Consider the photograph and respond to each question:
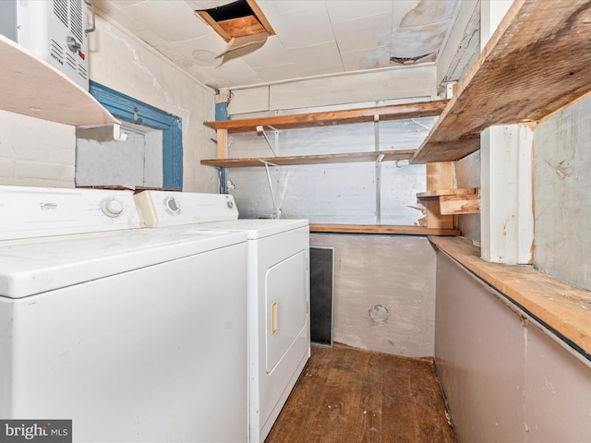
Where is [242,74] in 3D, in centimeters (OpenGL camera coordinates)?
(-43, 119, -235)

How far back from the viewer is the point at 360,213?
2.36m

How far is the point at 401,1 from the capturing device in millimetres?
1521

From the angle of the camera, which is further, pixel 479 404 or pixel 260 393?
pixel 260 393

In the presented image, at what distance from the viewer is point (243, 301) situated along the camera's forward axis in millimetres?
1153

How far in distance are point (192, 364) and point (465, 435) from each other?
3.94 feet

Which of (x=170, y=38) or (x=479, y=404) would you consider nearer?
(x=479, y=404)

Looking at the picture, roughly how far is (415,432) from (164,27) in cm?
262

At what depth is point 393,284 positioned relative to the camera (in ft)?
7.13

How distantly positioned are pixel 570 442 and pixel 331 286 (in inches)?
68.5

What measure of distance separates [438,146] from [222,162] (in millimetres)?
1630

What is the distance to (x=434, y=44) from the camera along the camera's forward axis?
6.24 feet

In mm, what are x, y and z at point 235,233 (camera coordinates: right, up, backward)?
(-230, -44, -1123)

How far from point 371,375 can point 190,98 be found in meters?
2.48

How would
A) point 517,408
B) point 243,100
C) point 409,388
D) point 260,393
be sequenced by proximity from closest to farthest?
point 517,408 → point 260,393 → point 409,388 → point 243,100

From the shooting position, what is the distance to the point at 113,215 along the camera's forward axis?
4.03 feet

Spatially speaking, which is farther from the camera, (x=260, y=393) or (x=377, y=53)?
(x=377, y=53)

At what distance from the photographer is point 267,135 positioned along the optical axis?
2.55m

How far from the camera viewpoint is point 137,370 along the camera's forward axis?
682 mm

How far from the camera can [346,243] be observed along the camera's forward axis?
7.48ft

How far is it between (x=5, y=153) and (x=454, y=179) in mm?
2416

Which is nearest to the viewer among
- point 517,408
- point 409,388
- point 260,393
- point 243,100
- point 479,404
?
point 517,408

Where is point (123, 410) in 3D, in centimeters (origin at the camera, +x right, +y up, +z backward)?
(-39, -42, -65)
